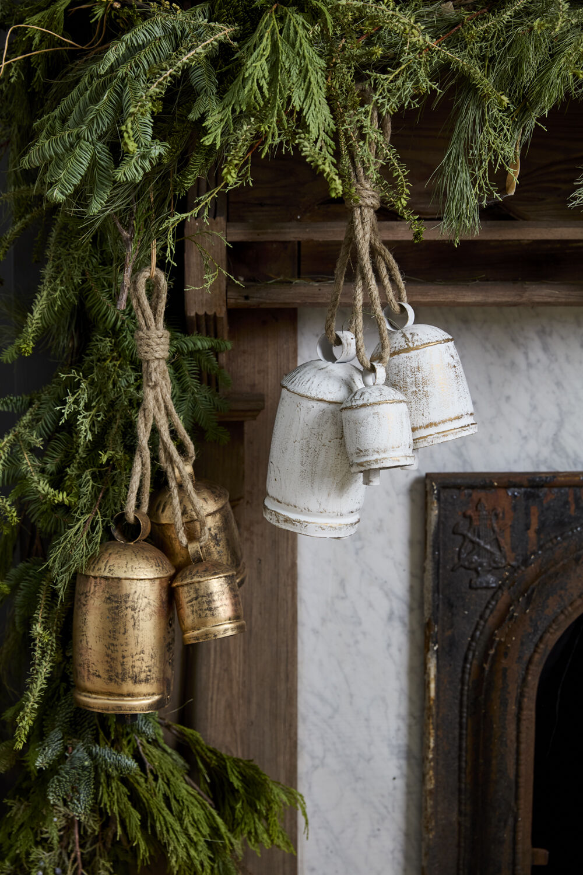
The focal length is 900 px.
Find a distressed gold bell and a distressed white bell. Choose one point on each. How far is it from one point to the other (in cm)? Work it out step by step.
Distressed gold bell: pixel (123, 628), depth ≈ 84.1 cm
Distressed white bell: pixel (315, 449), depth ≈ 81.2 cm
Gap in the image plane ≈ 24.6 cm
Depth gap = 84.1 - 81.2 = 2.9 cm
Distance = √(gap in the image plane² + depth gap²) = √(24.6² + 2.9²) = 24.8 cm
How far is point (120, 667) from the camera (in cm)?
84.2
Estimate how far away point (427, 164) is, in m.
1.054
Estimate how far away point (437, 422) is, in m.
0.814
